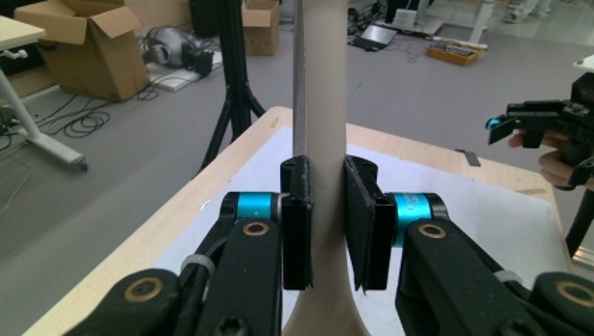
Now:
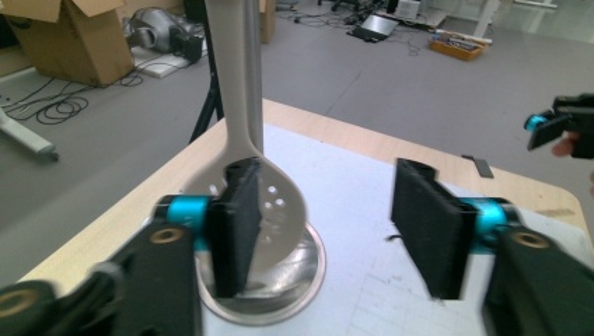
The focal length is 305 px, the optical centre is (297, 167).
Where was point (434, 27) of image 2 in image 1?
[431, 34]
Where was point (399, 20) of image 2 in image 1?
[397, 29]
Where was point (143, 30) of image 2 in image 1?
[157, 47]
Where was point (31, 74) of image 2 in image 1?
[55, 92]
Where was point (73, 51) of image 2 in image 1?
[95, 69]
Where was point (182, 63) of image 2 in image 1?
[194, 77]
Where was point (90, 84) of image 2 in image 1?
[110, 99]
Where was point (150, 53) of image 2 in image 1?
[164, 69]
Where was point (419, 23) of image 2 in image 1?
[416, 31]
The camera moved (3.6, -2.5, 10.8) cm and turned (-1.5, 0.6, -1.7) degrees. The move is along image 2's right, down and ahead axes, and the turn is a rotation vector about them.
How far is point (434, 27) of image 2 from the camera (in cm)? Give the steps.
Match in image 1: (431, 34)
Lens distortion: small
Corrected for the turn = (431, 34) rotated by (1.5, -0.6, 1.7) degrees = (433, 29)
Shift in y = 29 - 27 = 2 px, too small to triangulate
Depth ~ 302.4 cm
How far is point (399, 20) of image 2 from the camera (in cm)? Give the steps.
Match in image 1: (397, 29)
Lens distortion: small
Corrected for the turn = (397, 29) rotated by (1.5, -0.6, 1.7) degrees = (399, 23)
Shift in y = 23 - 20 = 3 px, too small to triangulate
Depth ~ 310.6 cm
